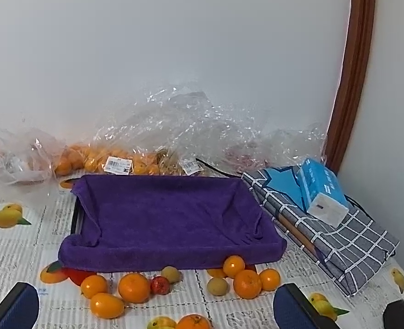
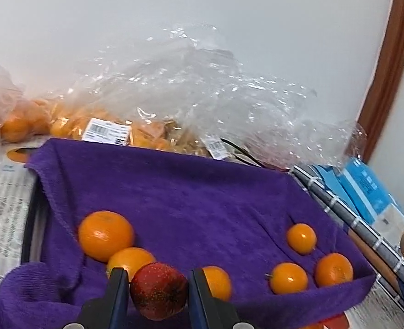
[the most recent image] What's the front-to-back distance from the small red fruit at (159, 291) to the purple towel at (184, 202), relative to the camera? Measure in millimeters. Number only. 201
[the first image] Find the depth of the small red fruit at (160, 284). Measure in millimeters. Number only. 341
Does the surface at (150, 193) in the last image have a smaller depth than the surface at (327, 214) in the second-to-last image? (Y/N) Y.
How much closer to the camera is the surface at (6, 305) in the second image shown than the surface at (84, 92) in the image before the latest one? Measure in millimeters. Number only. 502
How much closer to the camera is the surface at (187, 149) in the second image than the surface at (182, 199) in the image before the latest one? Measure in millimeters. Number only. 158
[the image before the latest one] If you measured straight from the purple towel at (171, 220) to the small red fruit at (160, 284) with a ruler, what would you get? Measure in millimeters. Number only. 158
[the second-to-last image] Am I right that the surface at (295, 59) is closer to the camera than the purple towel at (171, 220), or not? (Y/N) N.
